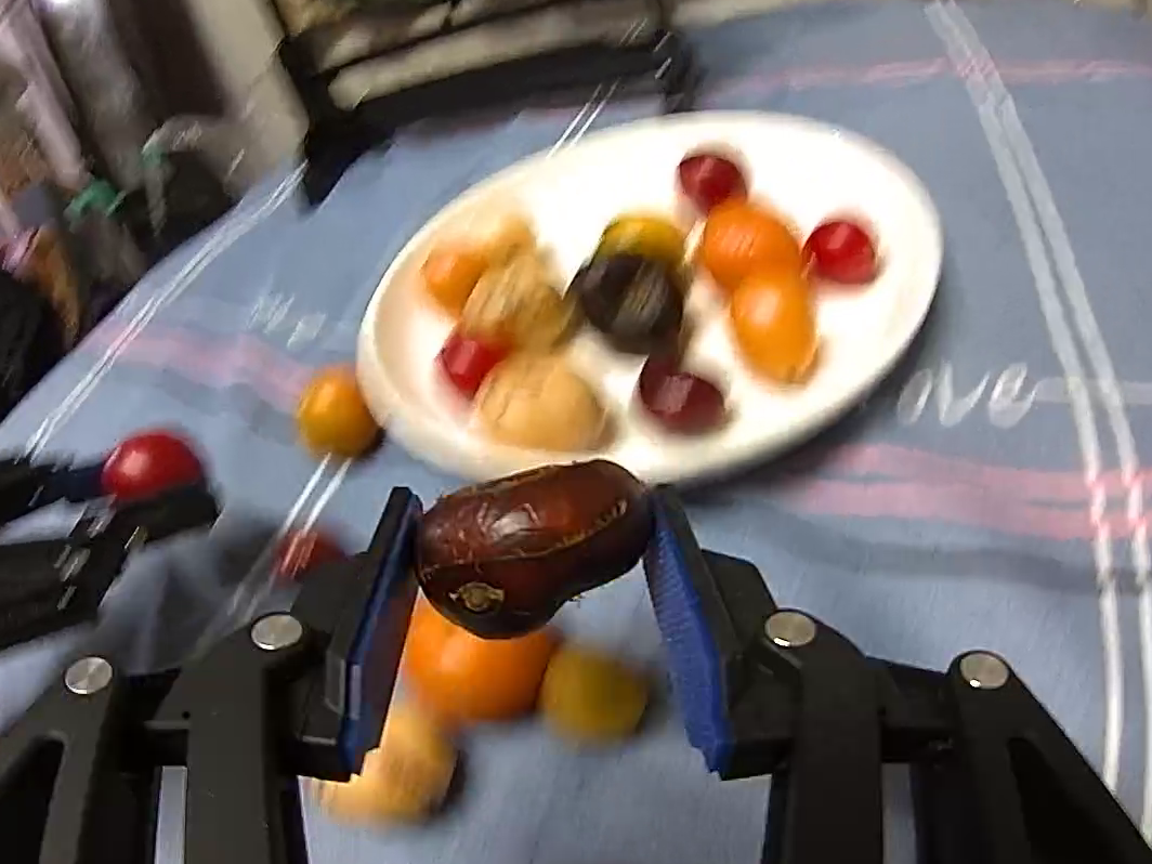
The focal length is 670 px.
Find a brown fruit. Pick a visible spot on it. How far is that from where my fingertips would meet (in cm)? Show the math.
Where the fingertips would meet: at (544, 520), depth ≈ 12.9 cm
Brown fruit: at (531, 545), depth ≈ 10.1 cm
Ahead = object depth - fingertip depth = 10.1 - 12.9 = -2.8 cm
Right of the fingertips ≈ -0.2 cm
Down from the fingertips ≈ -0.4 cm
Total distance = √(ahead² + right² + down²) = √((-2.8)² + (-0.2)² + (-0.4)²) = 2.8 cm
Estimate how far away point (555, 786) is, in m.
0.151
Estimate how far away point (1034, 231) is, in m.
0.236
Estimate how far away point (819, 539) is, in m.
0.181
